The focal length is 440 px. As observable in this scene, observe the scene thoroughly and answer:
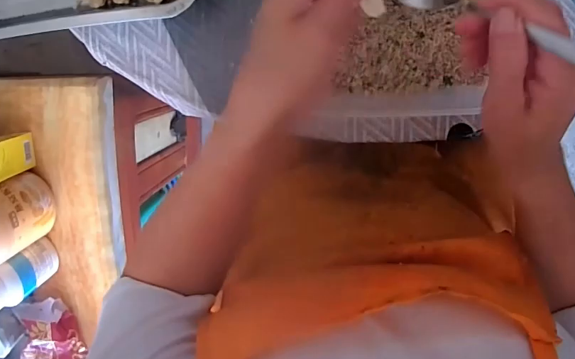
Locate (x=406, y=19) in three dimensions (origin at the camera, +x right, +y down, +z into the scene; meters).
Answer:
(0.102, -0.135, 0.345)

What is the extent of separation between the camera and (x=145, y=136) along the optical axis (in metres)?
0.79

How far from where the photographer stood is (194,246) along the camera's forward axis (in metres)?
0.30

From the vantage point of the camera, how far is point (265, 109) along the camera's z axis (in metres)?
0.25

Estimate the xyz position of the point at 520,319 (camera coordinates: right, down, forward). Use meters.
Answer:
(0.132, 0.084, 0.217)

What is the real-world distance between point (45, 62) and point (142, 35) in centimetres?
102.3

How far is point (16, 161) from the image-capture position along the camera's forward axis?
0.54 meters

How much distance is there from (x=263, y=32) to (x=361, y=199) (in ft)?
0.67

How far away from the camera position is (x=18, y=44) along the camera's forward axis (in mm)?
1128

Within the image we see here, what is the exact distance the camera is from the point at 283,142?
10.51 inches

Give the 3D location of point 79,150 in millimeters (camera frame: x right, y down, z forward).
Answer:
(-306, -36, 591)

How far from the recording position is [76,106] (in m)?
0.57

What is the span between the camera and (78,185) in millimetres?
609

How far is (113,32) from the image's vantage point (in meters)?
0.40

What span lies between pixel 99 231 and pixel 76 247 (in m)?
0.06
